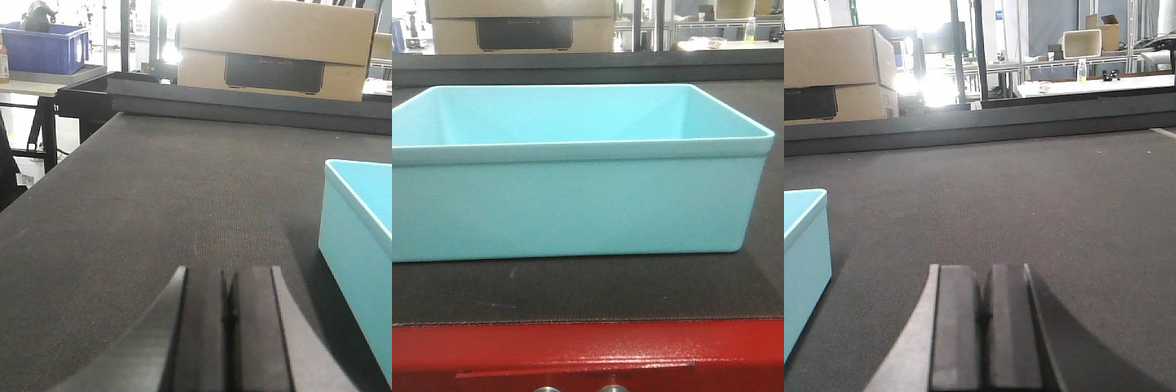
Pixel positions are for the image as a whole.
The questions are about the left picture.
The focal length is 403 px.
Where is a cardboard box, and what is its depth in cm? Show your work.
Pixel: (275, 49)
Endpoints: (180, 37), (370, 56)
Size in pixels = sqrt((370 - 180)^2 + (56 - 37)^2) = 191 px
Physical size: about 46.0 cm
Distance from the camera = focal length * physical size / size in pixels = 403 * 46.0 / 191 = 97.1 cm
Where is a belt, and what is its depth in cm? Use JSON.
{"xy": [133, 212], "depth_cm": 51.9}
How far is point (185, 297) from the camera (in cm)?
9.5
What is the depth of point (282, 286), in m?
0.098
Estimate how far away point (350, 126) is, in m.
1.029
